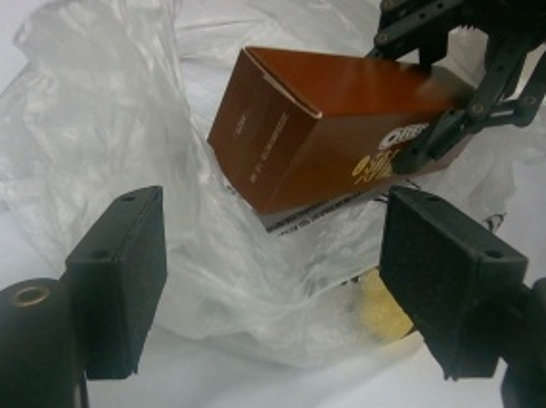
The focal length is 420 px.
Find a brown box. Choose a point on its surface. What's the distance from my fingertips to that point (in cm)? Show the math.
Where the fingertips would meet: at (284, 237), depth: about 11.2 cm
Brown box: at (322, 113), depth: about 16.0 cm
Ahead = object depth - fingertip depth = 16.0 - 11.2 = 4.8 cm
Right of the fingertips: about 1.9 cm
Down from the fingertips: about -4.6 cm
Total distance = sqrt(ahead^2 + right^2 + down^2) = sqrt(4.8^2 + 1.9^2 + (-4.6)^2) = 6.9 cm
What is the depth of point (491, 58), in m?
0.219
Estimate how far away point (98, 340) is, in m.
0.076
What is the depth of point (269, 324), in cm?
15.4
